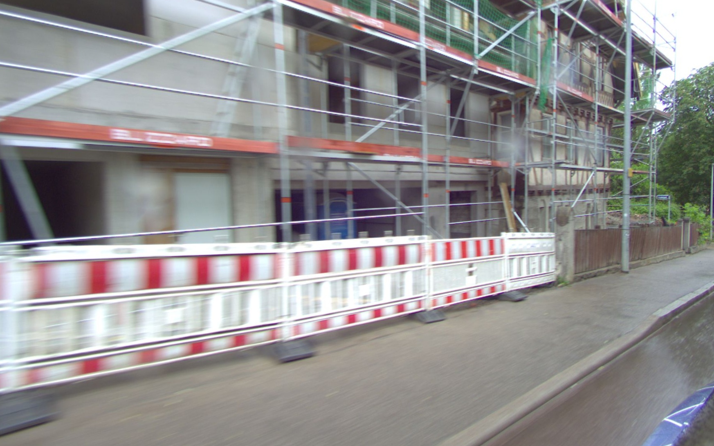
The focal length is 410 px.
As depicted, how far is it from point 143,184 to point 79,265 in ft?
11.7

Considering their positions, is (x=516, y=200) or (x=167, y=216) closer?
(x=167, y=216)

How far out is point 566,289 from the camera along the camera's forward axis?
25.6 feet

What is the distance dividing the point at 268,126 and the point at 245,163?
1.00 metres

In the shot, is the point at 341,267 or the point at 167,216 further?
the point at 167,216

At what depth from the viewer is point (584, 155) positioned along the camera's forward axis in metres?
15.3

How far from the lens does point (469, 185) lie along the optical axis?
41.9 feet

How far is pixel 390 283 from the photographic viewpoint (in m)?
9.53

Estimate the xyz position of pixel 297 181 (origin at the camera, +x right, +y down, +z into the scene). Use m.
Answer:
(-1.27, -0.85, 8.55)

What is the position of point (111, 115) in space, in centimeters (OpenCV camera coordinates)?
(-309, -129, 504)

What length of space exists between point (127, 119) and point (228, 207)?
2.43 meters

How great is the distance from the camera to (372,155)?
6.76 m

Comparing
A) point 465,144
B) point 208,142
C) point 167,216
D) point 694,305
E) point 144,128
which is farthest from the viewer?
point 465,144

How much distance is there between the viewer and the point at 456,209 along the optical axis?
46.9ft

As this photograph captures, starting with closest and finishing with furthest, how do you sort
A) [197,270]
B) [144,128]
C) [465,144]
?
[197,270]
[144,128]
[465,144]

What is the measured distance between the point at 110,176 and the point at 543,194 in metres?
12.4

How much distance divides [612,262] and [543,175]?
12.1 feet

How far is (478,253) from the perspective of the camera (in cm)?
632

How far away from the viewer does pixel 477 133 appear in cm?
1261

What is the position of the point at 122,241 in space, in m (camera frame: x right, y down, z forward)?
(-3.46, 0.26, 5.95)

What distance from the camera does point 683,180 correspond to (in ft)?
103

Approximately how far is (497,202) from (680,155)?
91.3 feet
